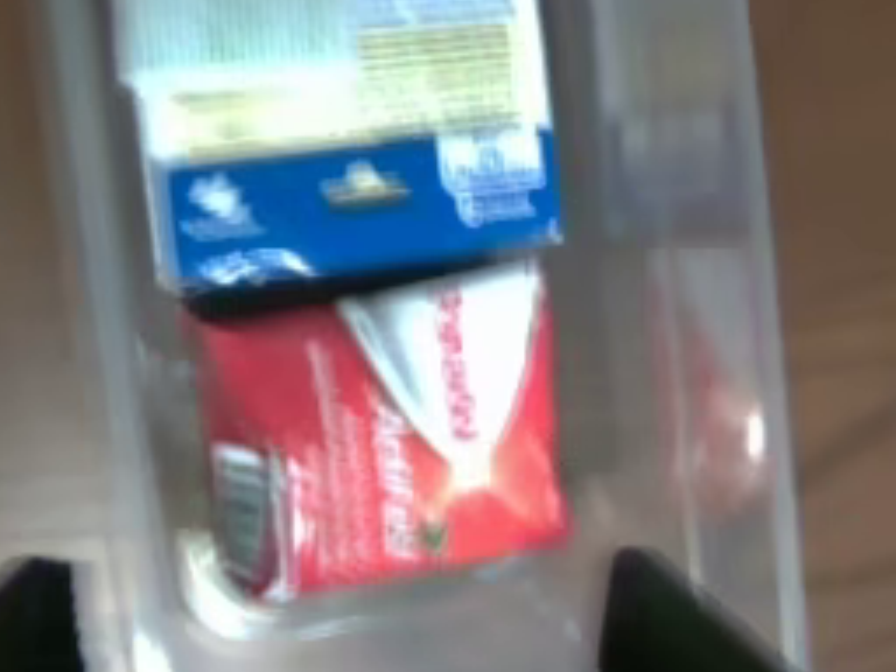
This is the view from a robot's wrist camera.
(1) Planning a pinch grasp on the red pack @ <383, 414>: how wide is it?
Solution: Just about 87 mm.
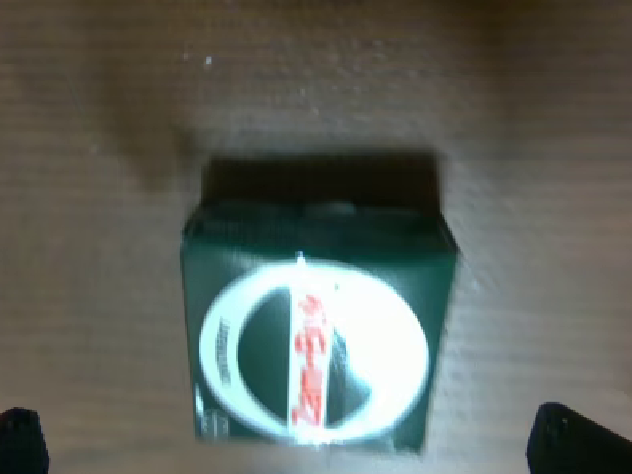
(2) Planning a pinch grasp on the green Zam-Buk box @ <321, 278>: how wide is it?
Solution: Just about 59 mm.
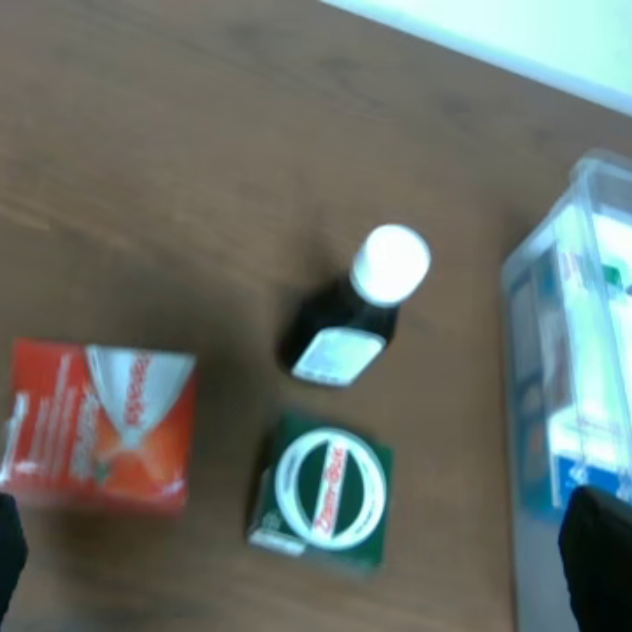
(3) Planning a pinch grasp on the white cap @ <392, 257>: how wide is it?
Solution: Just about 30 mm.
